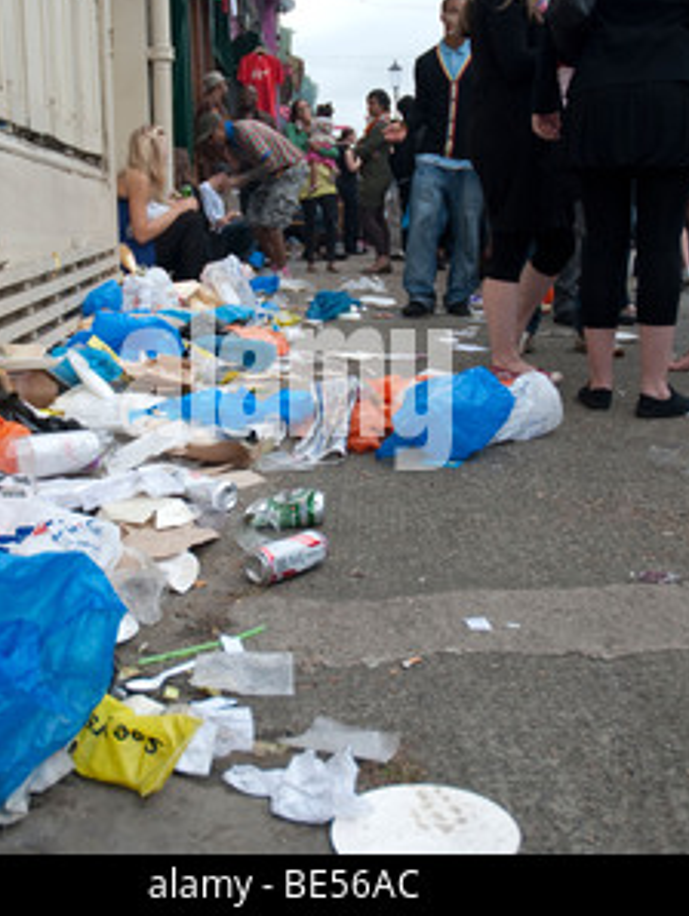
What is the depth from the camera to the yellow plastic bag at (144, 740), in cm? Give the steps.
Edges: (81, 729), (179, 760)
True size across the view ≈ 16.0 cm
Size in the image = √((179 - 81)² + (760 - 729)²) = 103 px
Focal length ≈ 1030 px
Distance = focal length × true size / size in the image = 1030 × 16.0 / 103 = 160.0 cm
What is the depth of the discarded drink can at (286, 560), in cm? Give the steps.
Edges: (244, 572), (327, 544)
True size across the view ≈ 20.2 cm
Size in the image = √((327 - 244)² + (572 - 544)²) = 88 px
Distance = focal length × true size / size in the image = 1030 × 20.2 / 88 = 236.4 cm
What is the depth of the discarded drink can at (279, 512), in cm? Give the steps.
Edges: (244, 514), (325, 505)
True size across the view ≈ 21.6 cm
Size in the image = √((325 - 244)² + (514 - 505)²) = 81 px
Distance = focal length × true size / size in the image = 1030 × 21.6 / 81 = 274.7 cm
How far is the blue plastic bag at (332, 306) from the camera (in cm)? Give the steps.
Edges: (307, 305), (358, 307)
True size across the view ≈ 36.1 cm
Size in the image = √((358 - 307)² + (307 - 305)²) = 51 px
Distance = focal length × true size / size in the image = 1030 × 36.1 / 51 = 729.1 cm
